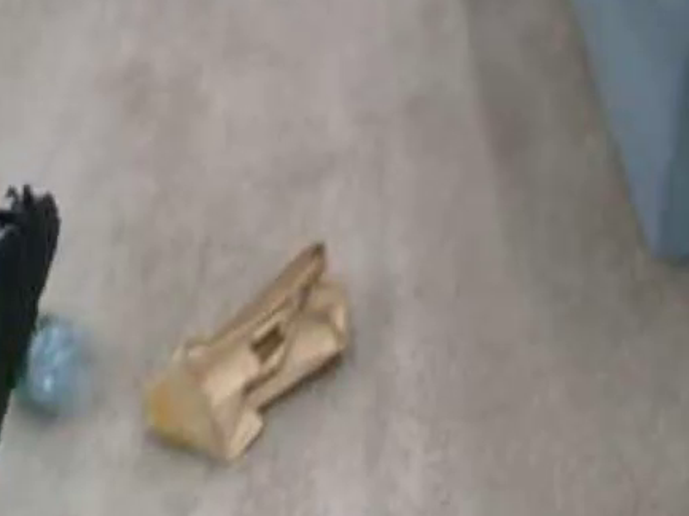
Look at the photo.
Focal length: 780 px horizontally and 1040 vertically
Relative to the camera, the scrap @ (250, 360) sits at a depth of 25 inches.
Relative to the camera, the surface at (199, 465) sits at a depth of 25 inches.
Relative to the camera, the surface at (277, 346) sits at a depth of 25 inches.
